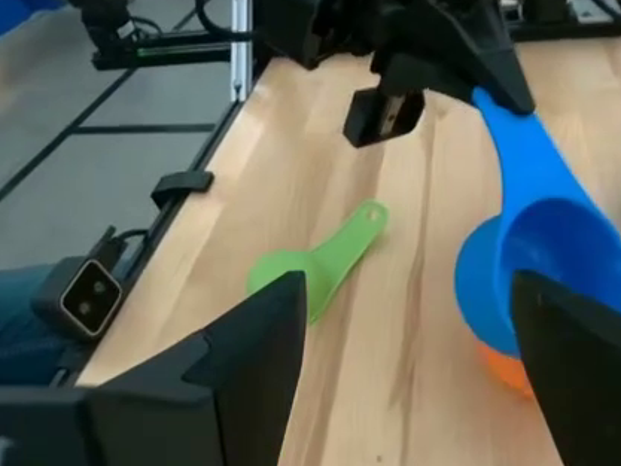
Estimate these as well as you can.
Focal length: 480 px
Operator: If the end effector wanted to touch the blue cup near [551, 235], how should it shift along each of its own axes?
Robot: Right: 0.084 m, down: 0.041 m and forward: 0.122 m.
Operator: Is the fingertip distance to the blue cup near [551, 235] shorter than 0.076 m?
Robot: No.
